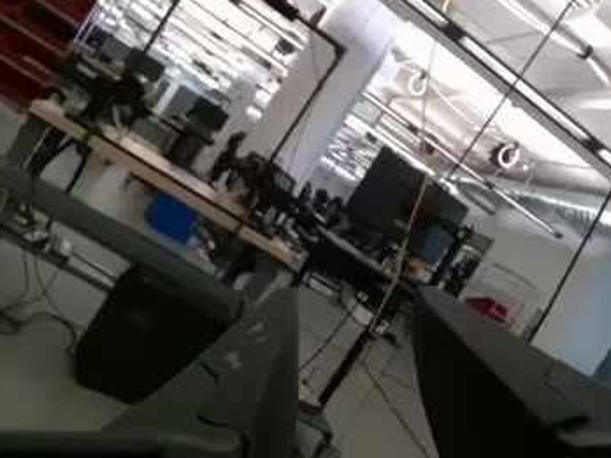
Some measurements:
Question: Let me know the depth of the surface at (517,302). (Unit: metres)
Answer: Maybe 5.0 m.

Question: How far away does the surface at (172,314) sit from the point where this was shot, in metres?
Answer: That's 2.2 m.

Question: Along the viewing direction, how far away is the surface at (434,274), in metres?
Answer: Approximately 2.8 m.

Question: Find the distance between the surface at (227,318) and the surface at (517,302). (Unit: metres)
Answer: About 3.4 m, straight-line.

